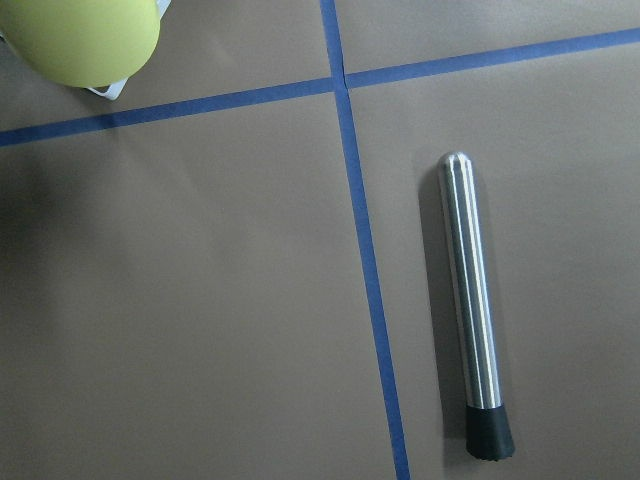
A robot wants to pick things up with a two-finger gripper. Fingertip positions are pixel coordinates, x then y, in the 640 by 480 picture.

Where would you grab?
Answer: [[437, 309], [501, 299]]

